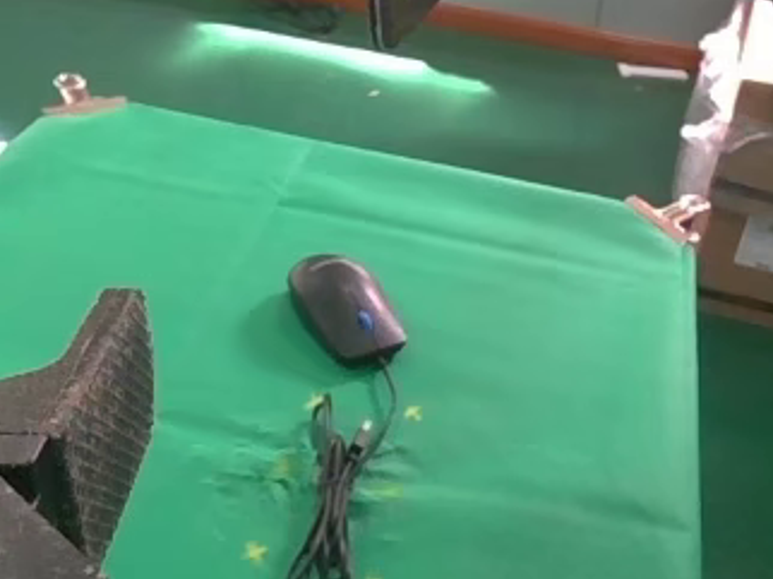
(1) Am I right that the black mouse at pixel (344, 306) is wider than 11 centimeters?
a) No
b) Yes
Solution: a) No
